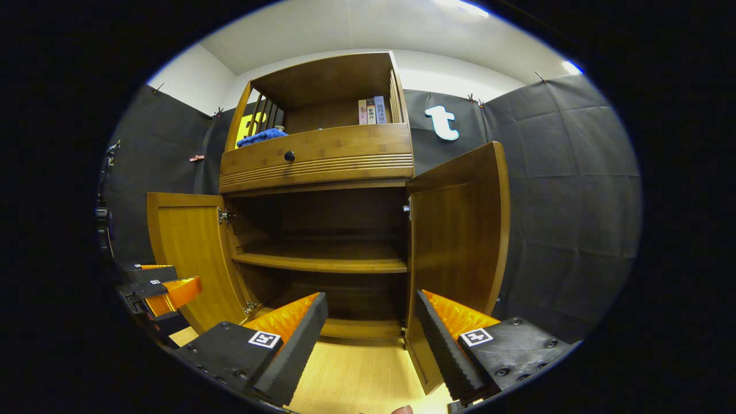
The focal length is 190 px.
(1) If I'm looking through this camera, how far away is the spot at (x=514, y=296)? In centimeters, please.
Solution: 73.7 centimeters
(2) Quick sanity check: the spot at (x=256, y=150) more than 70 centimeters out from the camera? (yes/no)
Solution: No
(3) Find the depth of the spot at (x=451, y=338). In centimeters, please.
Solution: 6.8 centimeters
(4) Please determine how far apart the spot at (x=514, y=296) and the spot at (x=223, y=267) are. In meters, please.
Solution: 1.404 meters
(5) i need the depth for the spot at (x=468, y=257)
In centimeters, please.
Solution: 16.4 centimeters
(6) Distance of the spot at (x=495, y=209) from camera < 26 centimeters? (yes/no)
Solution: Yes
